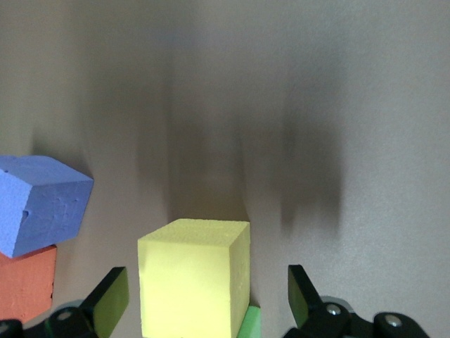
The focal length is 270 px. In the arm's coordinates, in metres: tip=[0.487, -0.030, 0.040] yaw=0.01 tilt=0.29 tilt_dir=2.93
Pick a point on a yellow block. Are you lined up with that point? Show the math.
Yellow block: at (194, 260)
Where the gripper would land: (208, 269)
Offset right in the image ≈ -0.002 m
Offset up in the image ≈ 0.012 m
Image right, in the arm's axes = (cos(yaw), sin(yaw)) = (cos(0.01), sin(0.01)) = (1.000, 0.010)
Image up, in the arm's axes = (-sin(yaw), cos(yaw)) = (-0.010, 1.000)
Move = offset right · image right + offset up · image up = -0.002 · (1.000, 0.010) + 0.012 · (-0.010, 1.000) = (-0.002, 0.012) m
Goal = tip + move = (0.487, -0.030) + (-0.002, 0.012) = (0.485, -0.018) m
Distance to move = √((-0.002)² + 0.012²) = 0.012 m
Lined up (within 0.02 m)? 0.012 < 0.02, so yes
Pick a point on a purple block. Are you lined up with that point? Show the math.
Purple block: at (44, 193)
Where the gripper would land: (208, 269)
Offset right in the image ≈ -0.130 m
Offset up in the image ≈ 0.042 m
Image right, in the arm's axes = (cos(yaw), sin(yaw)) = (cos(0.01), sin(0.01)) = (1.000, 0.010)
Image up, in the arm's axes = (-sin(yaw), cos(yaw)) = (-0.010, 1.000)
Move = offset right · image right + offset up · image up = -0.130 · (1.000, 0.010) + 0.042 · (-0.010, 1.000) = (-0.130, 0.041) m
Goal = tip + move = (0.487, -0.030) + (-0.130, 0.041) = (0.357, 0.011) m
Distance to move = √((-0.130)² + 0.041²) = 0.136 m
Lined up (within 0.02 m)? 0.136 ≥ 0.02, so no
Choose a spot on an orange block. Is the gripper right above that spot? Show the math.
Orange block: at (27, 274)
Where the gripper would land: (208, 269)
Offset right in the image ≈ -0.173 m
Offset up in the image ≈ -0.031 m
Image right, in the arm's axes = (cos(yaw), sin(yaw)) = (cos(0.01), sin(0.01)) = (1.000, 0.010)
Image up, in the arm's axes = (-sin(yaw), cos(yaw)) = (-0.010, 1.000)
Move = offset right · image right + offset up · image up = -0.173 · (1.000, 0.010) + (-0.031) · (-0.010, 1.000) = (-0.173, -0.033) m
Goal = tip + move = (0.487, -0.030) + (-0.173, -0.033) = (0.314, -0.063) m
Distance to move = √((-0.173)² + (-0.033)²) = 0.176 m
Lined up (within 0.02 m)? 0.176 ≥ 0.02, so no
